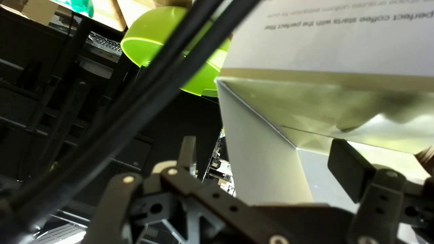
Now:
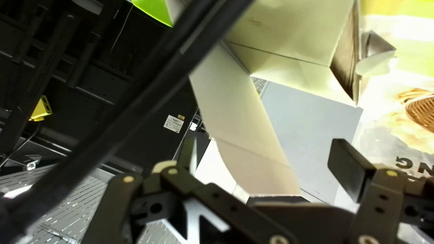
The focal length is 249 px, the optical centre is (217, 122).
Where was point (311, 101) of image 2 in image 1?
hidden
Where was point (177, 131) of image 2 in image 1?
hidden
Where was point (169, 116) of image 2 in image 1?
hidden
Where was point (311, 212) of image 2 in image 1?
on the gripper
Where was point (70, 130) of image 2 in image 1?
[81, 196]
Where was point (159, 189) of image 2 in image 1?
on the gripper
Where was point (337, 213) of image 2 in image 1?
on the gripper
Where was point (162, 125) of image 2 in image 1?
hidden
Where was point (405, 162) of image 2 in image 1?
out of view
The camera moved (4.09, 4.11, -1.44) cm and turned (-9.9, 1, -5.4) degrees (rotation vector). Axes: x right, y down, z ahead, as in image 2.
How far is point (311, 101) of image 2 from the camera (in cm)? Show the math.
Match in image 1: hidden, so can't triangulate
Estimated depth: about 184.0 cm
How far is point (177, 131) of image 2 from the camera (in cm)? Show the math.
Match in image 1: hidden, so can't triangulate
Estimated depth: about 133.6 cm
